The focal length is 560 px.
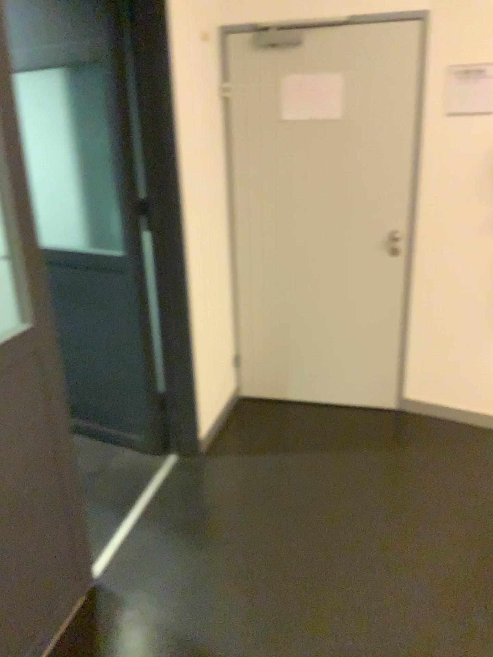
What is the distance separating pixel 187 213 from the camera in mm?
2754

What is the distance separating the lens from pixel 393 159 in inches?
109

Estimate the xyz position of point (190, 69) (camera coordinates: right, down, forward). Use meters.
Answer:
(-0.26, -1.20, 2.67)

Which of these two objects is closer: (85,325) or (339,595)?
(339,595)

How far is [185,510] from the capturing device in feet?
7.92

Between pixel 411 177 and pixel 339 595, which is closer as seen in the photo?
pixel 339 595

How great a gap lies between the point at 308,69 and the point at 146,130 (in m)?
0.94

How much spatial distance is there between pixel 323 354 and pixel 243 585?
148 centimetres

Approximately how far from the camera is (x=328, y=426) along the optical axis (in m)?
3.05

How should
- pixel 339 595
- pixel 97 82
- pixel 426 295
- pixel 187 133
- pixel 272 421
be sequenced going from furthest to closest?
pixel 272 421
pixel 426 295
pixel 187 133
pixel 97 82
pixel 339 595

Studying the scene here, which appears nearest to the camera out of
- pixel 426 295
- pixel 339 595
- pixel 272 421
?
pixel 339 595

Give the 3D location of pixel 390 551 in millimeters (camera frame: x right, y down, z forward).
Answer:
(556, 885, 2141)

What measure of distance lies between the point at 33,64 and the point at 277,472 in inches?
83.6

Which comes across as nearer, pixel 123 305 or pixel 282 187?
pixel 123 305

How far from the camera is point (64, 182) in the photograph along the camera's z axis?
2.82 m

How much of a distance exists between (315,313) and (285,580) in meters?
1.50

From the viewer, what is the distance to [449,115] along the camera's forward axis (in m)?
2.61

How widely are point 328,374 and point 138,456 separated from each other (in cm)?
117

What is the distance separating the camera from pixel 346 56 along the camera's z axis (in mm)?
2664

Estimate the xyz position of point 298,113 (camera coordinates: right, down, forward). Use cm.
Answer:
(26, -104, 279)

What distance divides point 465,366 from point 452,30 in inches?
63.7

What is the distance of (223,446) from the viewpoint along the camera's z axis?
290 centimetres

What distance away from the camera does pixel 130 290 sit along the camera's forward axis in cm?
253
